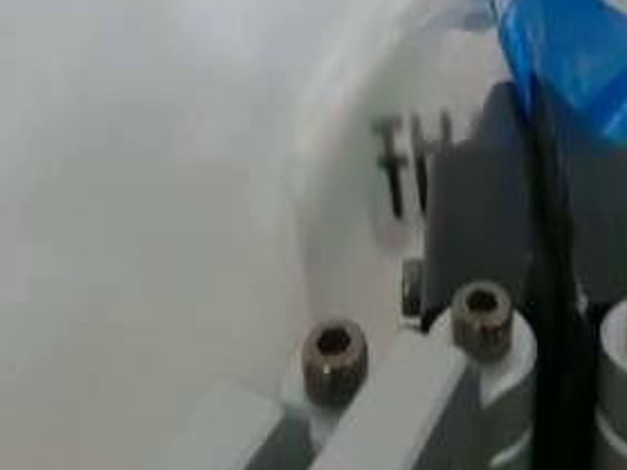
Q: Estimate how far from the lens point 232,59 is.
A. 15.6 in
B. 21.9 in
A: A
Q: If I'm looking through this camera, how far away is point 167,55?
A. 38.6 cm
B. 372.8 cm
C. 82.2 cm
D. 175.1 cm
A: A
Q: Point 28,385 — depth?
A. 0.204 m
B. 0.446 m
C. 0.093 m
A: B
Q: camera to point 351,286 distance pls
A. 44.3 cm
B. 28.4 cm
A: A
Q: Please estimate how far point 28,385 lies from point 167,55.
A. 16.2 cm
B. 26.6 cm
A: A
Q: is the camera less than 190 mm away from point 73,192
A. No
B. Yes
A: A
